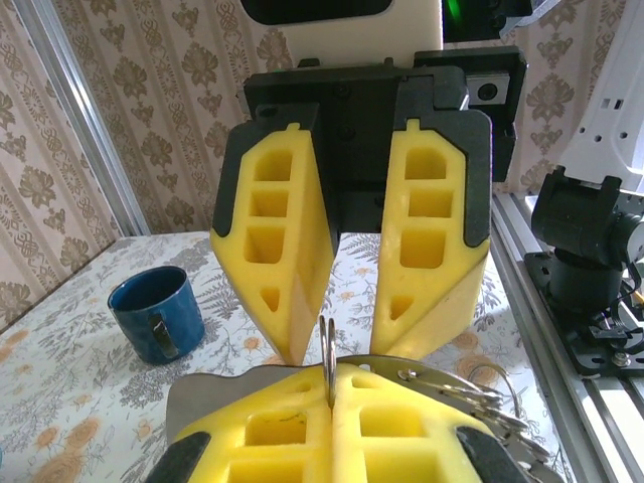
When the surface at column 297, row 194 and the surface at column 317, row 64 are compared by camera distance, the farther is the surface at column 317, row 64.
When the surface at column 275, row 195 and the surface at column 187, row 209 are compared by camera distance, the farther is the surface at column 187, row 209.
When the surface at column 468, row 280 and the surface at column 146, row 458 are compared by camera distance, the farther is the surface at column 146, row 458.
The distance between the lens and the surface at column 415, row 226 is 0.096 m.
